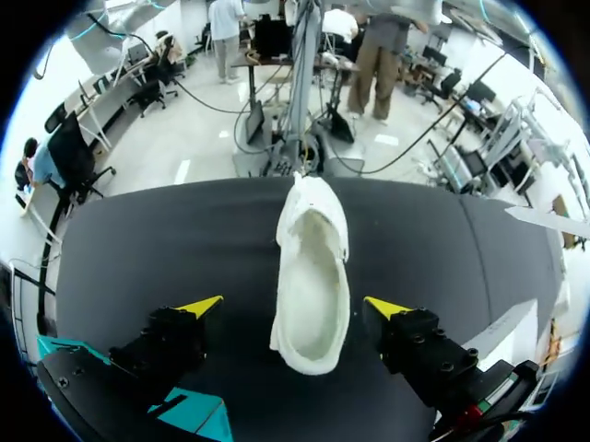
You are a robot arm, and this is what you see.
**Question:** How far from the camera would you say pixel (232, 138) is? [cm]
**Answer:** Approximately 155.5 cm.

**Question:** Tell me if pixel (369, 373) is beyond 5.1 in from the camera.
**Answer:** yes

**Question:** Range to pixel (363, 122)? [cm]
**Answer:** I'd say 181.7 cm.

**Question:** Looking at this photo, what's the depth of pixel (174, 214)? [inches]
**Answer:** About 13.0 in from the camera.

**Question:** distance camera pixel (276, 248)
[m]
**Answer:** About 0.314 m from the camera.

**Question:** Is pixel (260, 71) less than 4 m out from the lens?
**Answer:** yes

